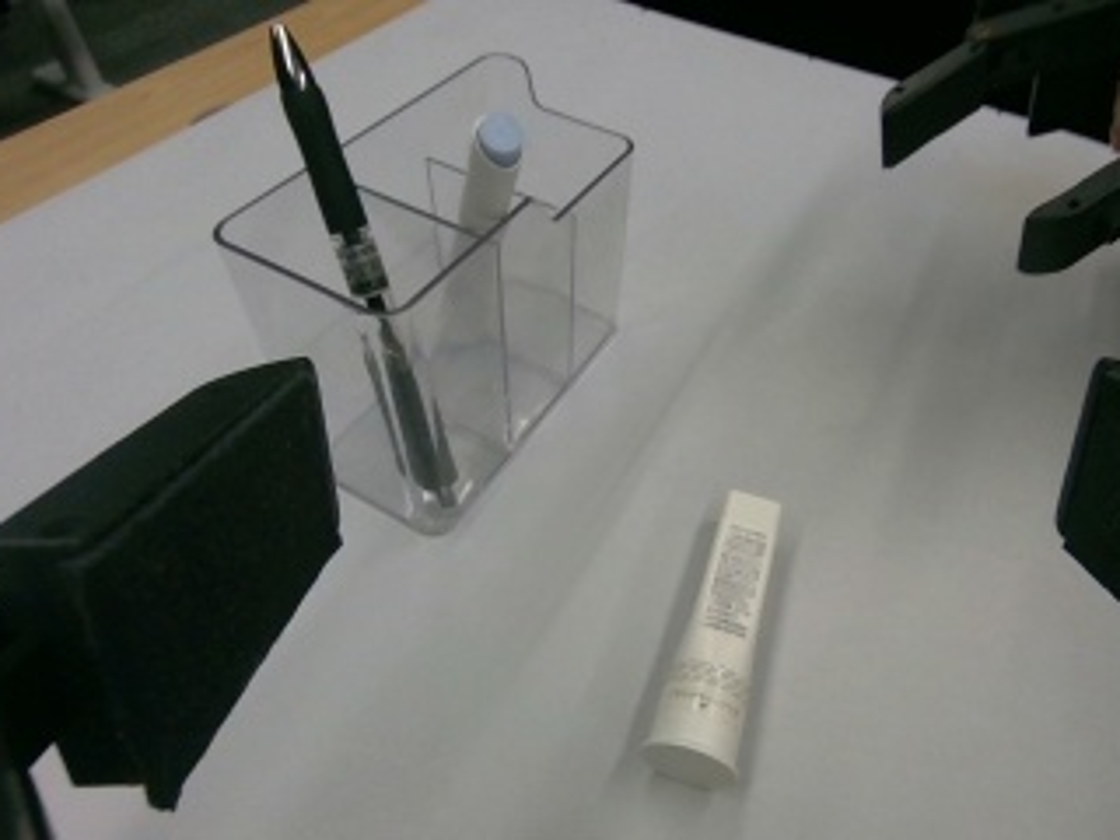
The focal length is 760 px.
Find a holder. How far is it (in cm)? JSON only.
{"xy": [456, 365], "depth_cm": 21.6}
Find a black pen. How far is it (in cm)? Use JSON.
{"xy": [309, 113], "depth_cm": 20.3}
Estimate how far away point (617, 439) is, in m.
0.291
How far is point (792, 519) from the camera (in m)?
0.272
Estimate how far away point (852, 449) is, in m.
0.295
